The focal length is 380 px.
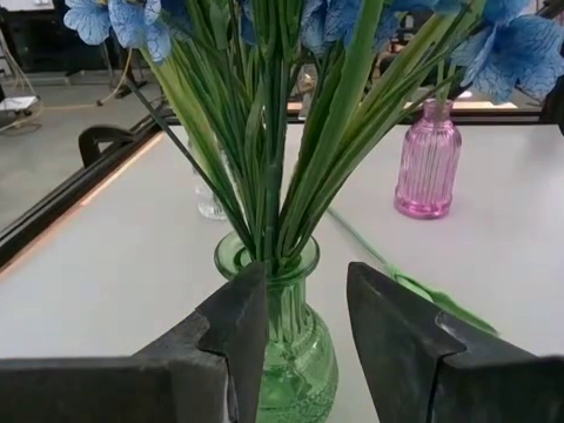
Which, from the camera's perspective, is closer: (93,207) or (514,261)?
(514,261)

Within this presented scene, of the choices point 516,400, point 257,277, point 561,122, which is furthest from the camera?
point 561,122

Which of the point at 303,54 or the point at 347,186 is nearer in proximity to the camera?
the point at 303,54

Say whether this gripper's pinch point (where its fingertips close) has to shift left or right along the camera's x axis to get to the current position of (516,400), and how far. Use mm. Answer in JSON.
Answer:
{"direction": "right", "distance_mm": 19}

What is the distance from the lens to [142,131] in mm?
694

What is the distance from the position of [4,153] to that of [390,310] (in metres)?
3.781

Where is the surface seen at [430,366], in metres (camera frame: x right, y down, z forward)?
(0.024, 0.025, 0.061)

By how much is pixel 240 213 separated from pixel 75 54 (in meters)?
5.212

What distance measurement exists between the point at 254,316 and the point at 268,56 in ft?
0.290

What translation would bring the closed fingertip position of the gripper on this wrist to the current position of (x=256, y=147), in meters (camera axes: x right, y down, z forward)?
(-0.017, -0.045, 0.040)

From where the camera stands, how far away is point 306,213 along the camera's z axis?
156 millimetres

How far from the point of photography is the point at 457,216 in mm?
449

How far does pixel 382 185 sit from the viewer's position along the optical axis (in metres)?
0.524

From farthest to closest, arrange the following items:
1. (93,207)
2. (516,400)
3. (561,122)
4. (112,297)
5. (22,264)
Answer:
1. (561,122)
2. (93,207)
3. (22,264)
4. (112,297)
5. (516,400)

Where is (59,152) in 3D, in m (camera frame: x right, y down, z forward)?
(-1.807, -0.481, 3.022)

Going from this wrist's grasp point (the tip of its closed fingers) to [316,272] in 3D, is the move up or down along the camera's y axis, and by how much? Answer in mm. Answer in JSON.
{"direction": "down", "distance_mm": 39}

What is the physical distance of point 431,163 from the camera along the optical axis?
41.8 cm

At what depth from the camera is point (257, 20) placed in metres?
0.124

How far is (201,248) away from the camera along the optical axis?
0.415 meters

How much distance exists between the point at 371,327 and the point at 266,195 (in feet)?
0.268

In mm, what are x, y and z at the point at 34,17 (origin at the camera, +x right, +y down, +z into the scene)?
(-2604, -2046, 3910)

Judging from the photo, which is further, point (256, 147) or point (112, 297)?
point (112, 297)

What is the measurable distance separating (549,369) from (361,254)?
1.195 ft

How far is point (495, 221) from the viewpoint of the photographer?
439 millimetres

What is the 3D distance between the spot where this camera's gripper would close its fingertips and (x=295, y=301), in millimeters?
76

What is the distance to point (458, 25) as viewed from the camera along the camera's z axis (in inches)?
4.36

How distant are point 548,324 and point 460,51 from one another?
11.34 inches
